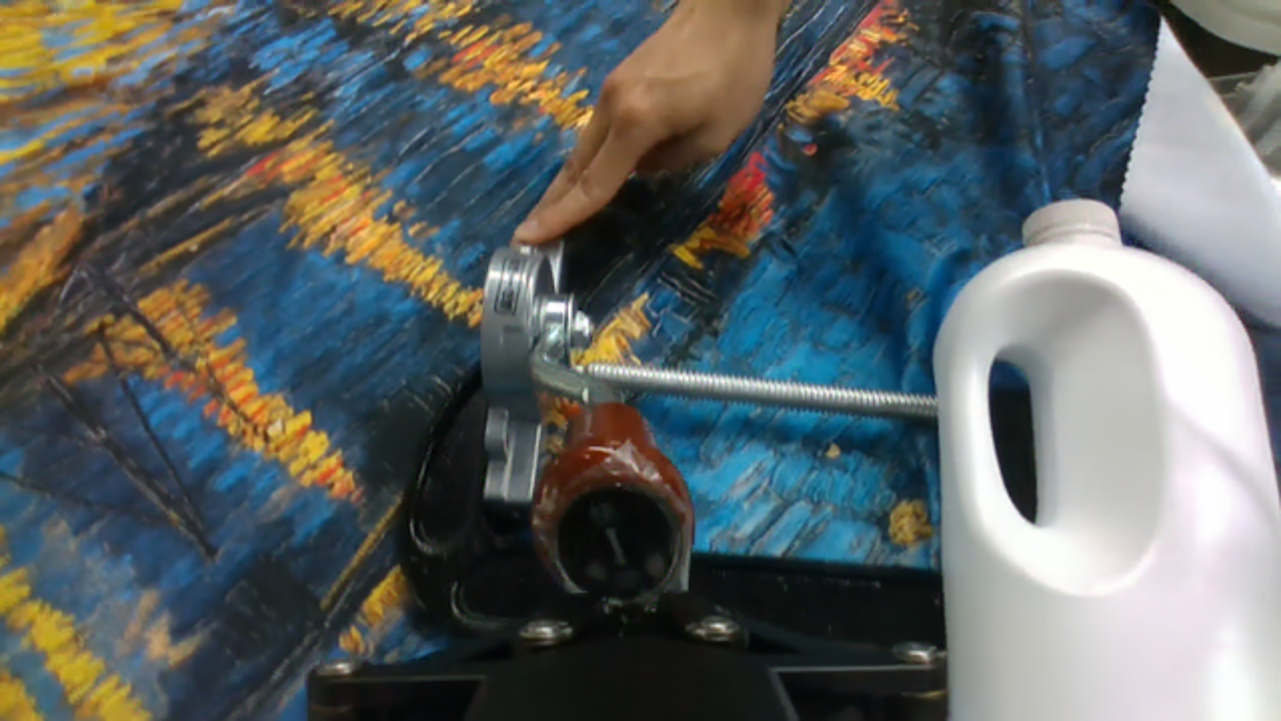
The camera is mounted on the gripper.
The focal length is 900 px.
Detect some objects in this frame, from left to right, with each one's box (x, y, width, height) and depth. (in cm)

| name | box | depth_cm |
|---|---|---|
| white plastic jug | [935, 200, 346, 521] | 31.7 |
| white paper towel | [1119, 24, 162, 304] | 50.1 |

